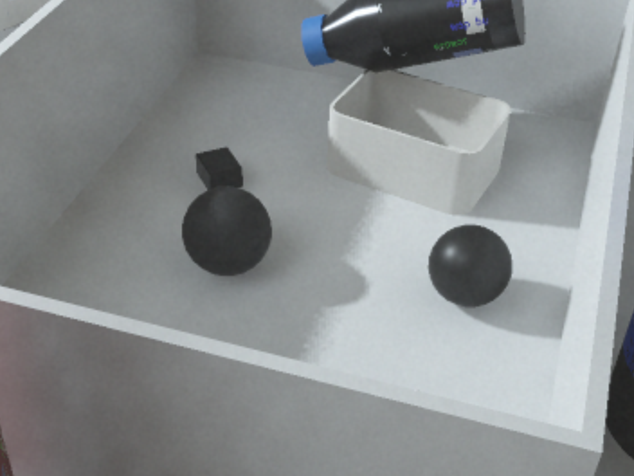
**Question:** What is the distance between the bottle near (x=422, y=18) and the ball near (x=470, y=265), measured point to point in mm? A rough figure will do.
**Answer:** 165

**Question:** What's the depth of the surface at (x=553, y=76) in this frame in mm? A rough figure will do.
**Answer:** 652

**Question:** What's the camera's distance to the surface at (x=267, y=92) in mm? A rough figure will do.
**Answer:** 678

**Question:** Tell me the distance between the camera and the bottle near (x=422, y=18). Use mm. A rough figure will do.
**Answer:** 572

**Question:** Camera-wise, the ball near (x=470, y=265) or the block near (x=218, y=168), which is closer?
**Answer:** ball

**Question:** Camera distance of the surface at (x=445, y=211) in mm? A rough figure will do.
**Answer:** 577

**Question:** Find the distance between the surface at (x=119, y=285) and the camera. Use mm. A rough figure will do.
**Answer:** 515

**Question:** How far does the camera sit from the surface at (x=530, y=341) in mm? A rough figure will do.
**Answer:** 495

